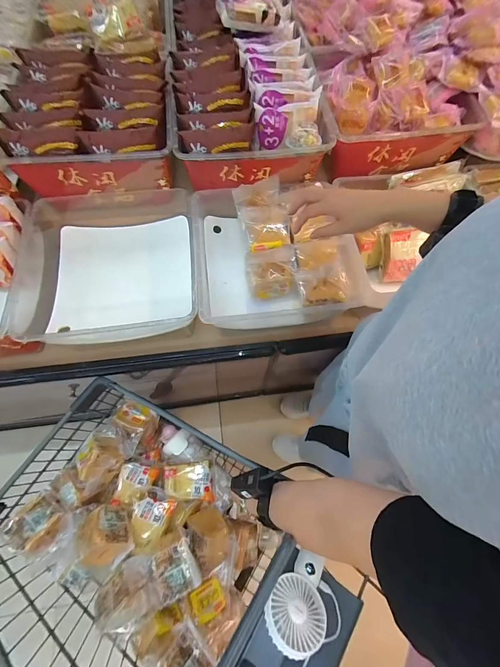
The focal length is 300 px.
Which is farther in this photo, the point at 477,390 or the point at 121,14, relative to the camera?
the point at 121,14

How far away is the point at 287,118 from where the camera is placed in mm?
541

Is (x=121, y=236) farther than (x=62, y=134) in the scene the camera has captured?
Yes

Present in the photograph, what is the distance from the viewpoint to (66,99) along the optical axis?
515mm

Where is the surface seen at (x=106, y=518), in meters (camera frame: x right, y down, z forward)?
(-0.285, 0.367, 0.613)

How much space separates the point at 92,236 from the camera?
0.635 meters

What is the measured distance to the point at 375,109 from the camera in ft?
1.864

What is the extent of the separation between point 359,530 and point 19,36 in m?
1.051

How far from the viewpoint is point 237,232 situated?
663 mm

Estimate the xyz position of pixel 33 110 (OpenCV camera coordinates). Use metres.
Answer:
(-0.382, -0.395, 0.515)

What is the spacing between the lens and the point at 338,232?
0.416 metres

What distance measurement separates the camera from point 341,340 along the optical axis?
62.7 centimetres

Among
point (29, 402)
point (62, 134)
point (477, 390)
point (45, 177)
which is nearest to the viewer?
point (477, 390)

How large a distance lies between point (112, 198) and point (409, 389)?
63.4 cm

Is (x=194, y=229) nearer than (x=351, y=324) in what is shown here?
Yes

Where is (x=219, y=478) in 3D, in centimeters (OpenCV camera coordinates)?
(-7.1, 34.3, 72.0)

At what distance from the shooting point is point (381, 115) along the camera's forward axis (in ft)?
1.880

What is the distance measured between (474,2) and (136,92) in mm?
798

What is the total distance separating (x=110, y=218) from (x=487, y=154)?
2.773 ft

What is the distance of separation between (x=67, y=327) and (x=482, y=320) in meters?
0.623

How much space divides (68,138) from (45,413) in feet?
3.365

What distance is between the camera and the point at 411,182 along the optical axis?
2.046ft

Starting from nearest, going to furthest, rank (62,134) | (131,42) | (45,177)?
1. (62,134)
2. (45,177)
3. (131,42)
